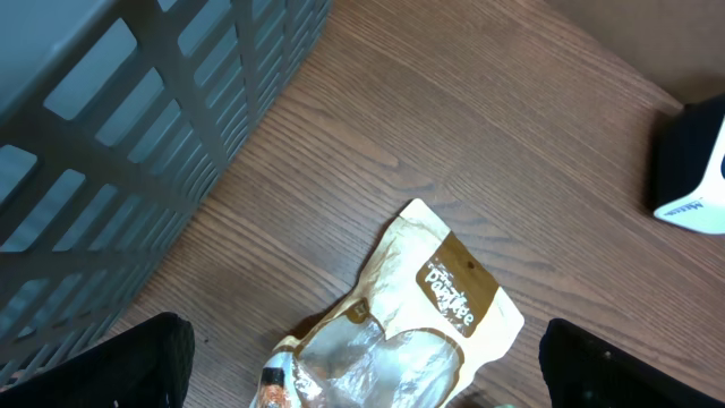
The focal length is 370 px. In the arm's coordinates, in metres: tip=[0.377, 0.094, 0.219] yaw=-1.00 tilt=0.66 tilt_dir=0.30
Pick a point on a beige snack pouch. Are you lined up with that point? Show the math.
Beige snack pouch: pixel (426, 321)
Going straight down, the gripper lands at: (308, 289)
Error right in the picture ≈ 0.092 m
Error up in the picture ≈ -0.023 m
Picture right, in the arm's axes = (cos(yaw), sin(yaw)) = (cos(-1.00), sin(-1.00)) = (0.540, -0.841)
Picture up, in the arm's axes = (-sin(yaw), cos(yaw)) = (0.841, 0.540)
Move = error right · picture right + error up · picture up = 0.092 · (0.540, -0.841) + (-0.023) · (0.841, 0.540) = (0.030, -0.090) m
New position = tip + move = (0.377, 0.094) + (0.030, -0.090) = (0.407, 0.004) m
Length of the move = √(0.030² + (-0.090)²) = 0.095 m
Lined up (within 0.02 m)? 0.095 ≥ 0.02, so no
